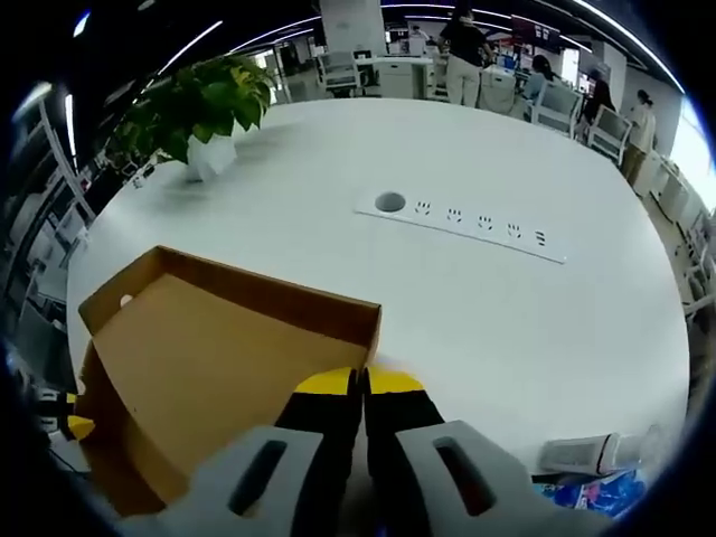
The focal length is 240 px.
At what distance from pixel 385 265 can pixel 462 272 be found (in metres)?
0.088

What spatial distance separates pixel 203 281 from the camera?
215mm

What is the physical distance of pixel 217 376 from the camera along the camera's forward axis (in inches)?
5.81

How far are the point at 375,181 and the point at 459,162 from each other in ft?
0.549

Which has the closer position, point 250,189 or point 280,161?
point 250,189

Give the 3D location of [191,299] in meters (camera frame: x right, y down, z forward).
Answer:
(-0.185, 0.038, 0.212)

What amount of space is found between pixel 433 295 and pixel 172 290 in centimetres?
30.5

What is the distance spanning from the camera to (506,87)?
153.5cm

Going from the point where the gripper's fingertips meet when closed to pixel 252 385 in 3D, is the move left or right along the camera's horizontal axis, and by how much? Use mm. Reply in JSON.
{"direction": "left", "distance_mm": 90}

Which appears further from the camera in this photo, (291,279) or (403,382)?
(291,279)

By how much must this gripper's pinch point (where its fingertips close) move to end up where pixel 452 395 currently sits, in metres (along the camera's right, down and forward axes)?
(0.070, 0.059, 0.044)

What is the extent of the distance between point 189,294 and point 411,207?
0.997ft

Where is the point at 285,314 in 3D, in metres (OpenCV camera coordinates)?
(-0.060, 0.041, 0.185)

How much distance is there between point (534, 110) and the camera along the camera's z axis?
128.1cm

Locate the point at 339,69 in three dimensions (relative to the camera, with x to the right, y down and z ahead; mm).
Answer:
(-242, -2420, 2187)

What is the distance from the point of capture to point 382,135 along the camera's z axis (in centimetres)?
47.1

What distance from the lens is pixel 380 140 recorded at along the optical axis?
457 mm

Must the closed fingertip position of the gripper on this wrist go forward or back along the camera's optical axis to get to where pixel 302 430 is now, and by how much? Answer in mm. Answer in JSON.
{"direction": "back", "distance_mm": 69}

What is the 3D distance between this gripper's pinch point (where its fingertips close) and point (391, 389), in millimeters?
43

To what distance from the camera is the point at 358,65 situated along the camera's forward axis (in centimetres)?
214.8

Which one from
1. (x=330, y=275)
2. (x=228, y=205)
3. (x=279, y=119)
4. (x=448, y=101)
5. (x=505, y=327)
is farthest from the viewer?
(x=448, y=101)

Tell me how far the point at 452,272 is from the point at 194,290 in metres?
0.294

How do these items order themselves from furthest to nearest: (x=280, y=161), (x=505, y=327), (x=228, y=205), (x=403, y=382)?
(x=280, y=161)
(x=228, y=205)
(x=505, y=327)
(x=403, y=382)

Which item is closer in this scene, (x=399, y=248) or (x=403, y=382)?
(x=403, y=382)

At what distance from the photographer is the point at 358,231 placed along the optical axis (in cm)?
30.0

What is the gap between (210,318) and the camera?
7.60 inches

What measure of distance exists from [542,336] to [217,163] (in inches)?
26.38
